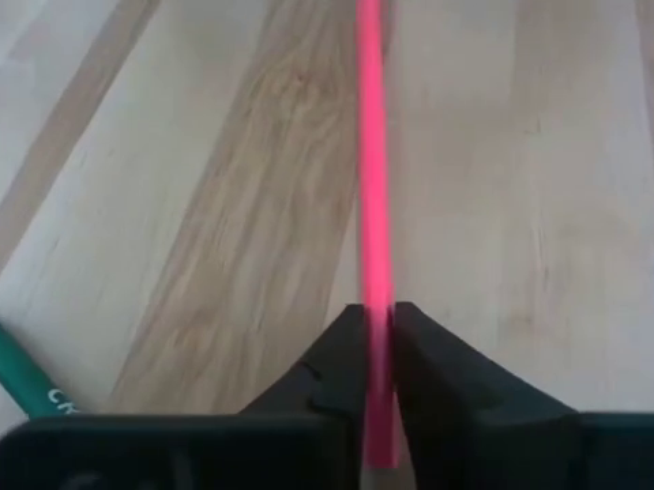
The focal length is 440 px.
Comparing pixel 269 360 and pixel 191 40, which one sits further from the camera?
pixel 191 40

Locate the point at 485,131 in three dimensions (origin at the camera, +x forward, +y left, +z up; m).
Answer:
(0.122, -0.044, 0.032)

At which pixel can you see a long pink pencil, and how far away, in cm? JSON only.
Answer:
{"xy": [371, 162], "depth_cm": 11.4}

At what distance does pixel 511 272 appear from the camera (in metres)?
0.104

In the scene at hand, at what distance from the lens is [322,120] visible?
4.93 inches

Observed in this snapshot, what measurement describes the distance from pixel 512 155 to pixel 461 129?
0.016 m

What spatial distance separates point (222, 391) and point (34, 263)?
2.30 inches

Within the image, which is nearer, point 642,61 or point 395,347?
point 395,347

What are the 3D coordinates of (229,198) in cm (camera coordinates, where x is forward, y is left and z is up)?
(11.6, 2.5, 1.2)

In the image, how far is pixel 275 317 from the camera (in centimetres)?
10.2

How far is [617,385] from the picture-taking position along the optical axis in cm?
9.2

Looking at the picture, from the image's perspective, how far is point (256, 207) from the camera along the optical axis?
11.4 centimetres

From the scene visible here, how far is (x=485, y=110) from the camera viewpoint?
12.5cm

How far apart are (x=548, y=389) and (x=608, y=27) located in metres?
0.117

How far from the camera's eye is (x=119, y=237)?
112 mm

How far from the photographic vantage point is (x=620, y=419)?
1.38 inches

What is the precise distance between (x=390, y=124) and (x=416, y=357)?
0.069 meters

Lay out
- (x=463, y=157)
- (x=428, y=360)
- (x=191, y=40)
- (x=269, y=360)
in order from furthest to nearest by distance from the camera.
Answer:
(x=191, y=40) → (x=463, y=157) → (x=269, y=360) → (x=428, y=360)
